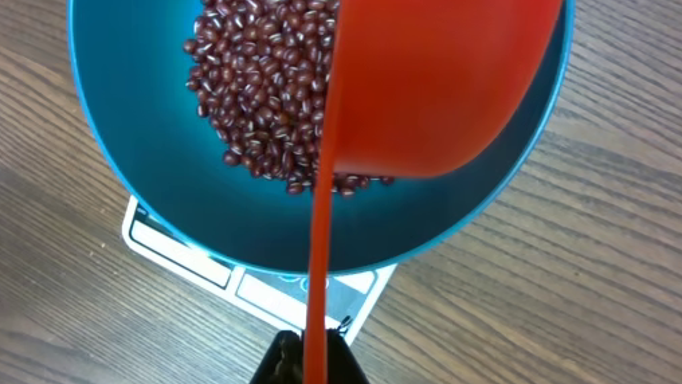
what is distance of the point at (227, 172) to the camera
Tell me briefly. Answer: In this image, the depth of the point at (227, 172) is roughly 19.7 centimetres.
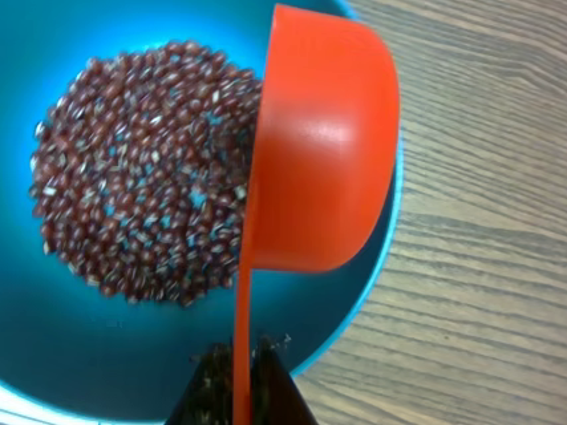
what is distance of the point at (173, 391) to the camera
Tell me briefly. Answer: In this image, the depth of the point at (173, 391) is roughly 14.5 centimetres.
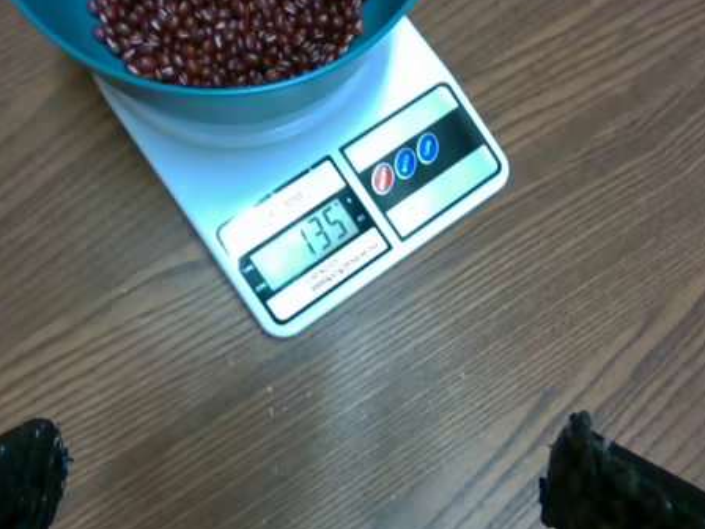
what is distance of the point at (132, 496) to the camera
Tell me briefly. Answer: In this image, the depth of the point at (132, 496) is roughly 23.2 centimetres.
